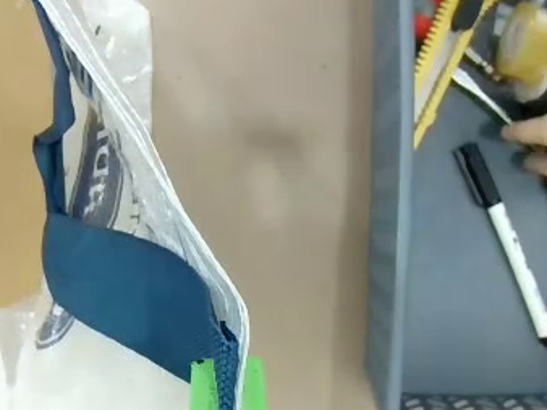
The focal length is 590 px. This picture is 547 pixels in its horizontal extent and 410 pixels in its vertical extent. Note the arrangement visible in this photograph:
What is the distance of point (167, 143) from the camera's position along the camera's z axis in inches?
14.49

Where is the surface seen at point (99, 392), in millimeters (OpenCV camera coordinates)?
(-115, 122, 360)

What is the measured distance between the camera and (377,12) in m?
0.349

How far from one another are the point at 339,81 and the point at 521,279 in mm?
174

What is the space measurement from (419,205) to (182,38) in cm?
18.7

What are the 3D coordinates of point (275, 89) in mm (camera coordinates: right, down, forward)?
(2, -73, 368)

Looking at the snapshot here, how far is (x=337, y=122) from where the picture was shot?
1.206ft

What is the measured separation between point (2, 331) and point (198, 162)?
0.175 m

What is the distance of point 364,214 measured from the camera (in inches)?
14.41

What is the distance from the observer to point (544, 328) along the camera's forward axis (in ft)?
1.165

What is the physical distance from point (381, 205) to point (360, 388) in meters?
0.130

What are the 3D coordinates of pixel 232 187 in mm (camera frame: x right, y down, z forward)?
(-26, -11, 366)

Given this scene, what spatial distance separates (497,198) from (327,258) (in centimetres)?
11.6

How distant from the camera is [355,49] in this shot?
1.211 ft

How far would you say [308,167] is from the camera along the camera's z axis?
367 mm

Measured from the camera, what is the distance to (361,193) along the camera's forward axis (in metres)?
0.366

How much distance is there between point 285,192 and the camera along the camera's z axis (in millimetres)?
366

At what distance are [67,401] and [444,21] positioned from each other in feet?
1.131
